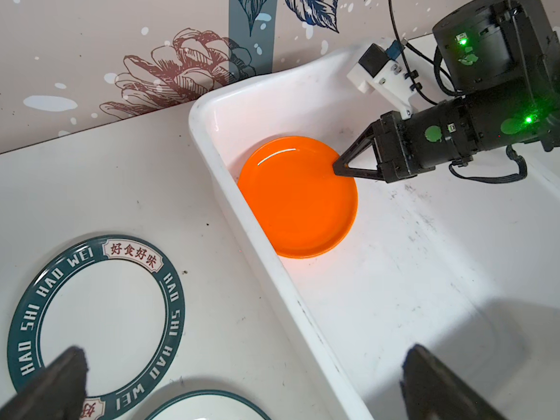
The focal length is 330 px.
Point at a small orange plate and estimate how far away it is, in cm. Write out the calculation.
Pixel: (299, 202)
Edge pixels: (270, 140), (333, 248)
Apparent size = sqrt((333 - 270)^2 + (248 - 140)^2) = 125 px
Physical size: about 15.1 cm
Distance from the camera = focal length * physical size / apparent size = 330 * 15.1 / 125 = 39.9 cm
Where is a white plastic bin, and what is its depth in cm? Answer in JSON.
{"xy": [459, 292], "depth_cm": 41.2}
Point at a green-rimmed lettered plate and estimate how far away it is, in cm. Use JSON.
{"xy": [95, 327], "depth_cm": 36.5}
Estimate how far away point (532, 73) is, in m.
0.248
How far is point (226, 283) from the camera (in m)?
0.402
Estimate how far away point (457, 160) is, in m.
0.326
